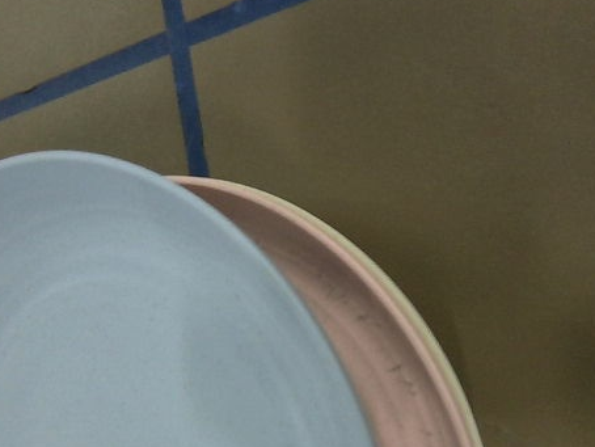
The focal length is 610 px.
the speckled pink plate at (x=379, y=370) distance from lens	19 cm
depth at point (x=264, y=396)	18 cm
point (x=372, y=119) distance to camera	21 cm
depth to the blue plate at (x=117, y=383)	20 cm
viewer distance to point (x=290, y=43)	23 cm
farther of point (x=337, y=136) and point (x=505, y=13)	point (x=337, y=136)
point (x=488, y=177) distance from lens	19 cm
